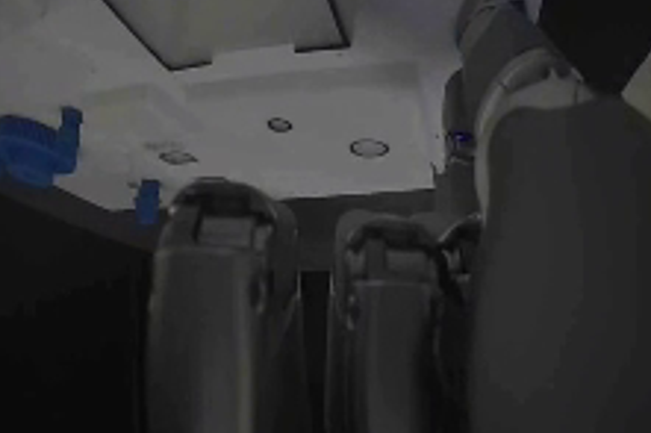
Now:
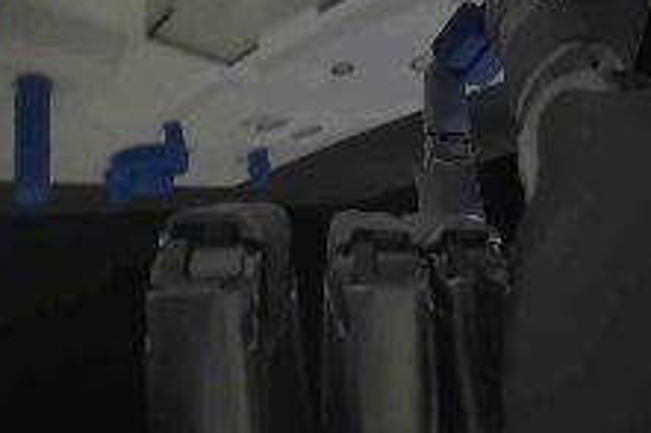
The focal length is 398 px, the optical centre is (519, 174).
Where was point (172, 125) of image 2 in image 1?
[72, 112]
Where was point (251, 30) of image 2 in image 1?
[207, 42]
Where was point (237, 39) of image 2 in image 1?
[187, 45]
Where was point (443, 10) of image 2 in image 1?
[399, 101]
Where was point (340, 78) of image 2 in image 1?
[272, 134]
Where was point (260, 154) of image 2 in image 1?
[153, 186]
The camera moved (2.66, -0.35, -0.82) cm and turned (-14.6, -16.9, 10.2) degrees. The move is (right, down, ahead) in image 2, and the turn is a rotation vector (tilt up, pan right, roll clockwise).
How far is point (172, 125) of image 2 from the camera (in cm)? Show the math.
Same point in image 1: (72, 112)
Lens distortion: too large to triangulate
Depth by eye: about 19.1 cm
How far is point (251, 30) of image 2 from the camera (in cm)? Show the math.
Same point in image 1: (207, 42)
Lens distortion: too large to triangulate
Depth by eye: about 12.2 cm
